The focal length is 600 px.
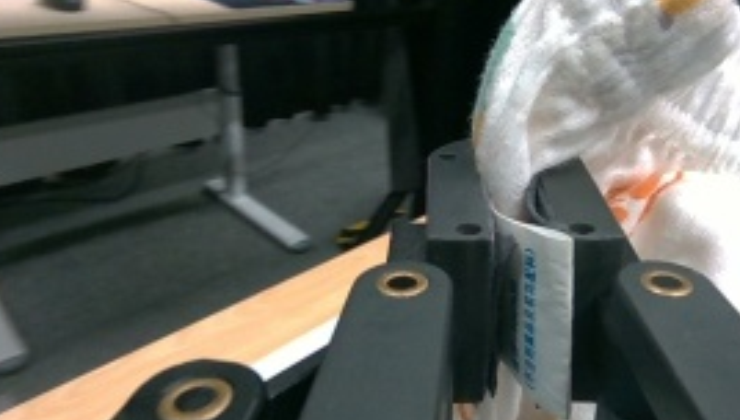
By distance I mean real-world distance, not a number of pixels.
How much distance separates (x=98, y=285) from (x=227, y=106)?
0.64 meters

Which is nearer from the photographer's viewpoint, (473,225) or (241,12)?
(473,225)

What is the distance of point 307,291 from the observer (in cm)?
63.8

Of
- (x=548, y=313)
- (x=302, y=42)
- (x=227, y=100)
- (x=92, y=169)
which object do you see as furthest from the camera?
(x=302, y=42)

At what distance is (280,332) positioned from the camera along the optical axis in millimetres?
581

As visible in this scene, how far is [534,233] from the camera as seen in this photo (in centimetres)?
8.4

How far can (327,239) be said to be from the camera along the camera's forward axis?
194.8 centimetres

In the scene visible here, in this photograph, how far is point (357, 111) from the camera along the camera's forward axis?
3.04 meters

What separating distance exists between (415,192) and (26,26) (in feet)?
3.24

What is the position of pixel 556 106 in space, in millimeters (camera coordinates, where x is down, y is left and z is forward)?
(-18, -32, 100)

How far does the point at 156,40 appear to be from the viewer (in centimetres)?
116.9

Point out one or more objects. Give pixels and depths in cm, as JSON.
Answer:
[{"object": "cloth", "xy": [683, 142], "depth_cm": 10.8}]

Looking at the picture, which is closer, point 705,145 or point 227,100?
point 705,145

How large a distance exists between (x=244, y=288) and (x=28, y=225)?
0.74m

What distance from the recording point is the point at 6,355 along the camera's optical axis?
57.66 inches

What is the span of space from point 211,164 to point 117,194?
367 mm

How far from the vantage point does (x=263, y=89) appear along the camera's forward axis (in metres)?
2.62

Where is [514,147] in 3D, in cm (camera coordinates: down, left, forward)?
(-1.1, -2.5, 9.9)
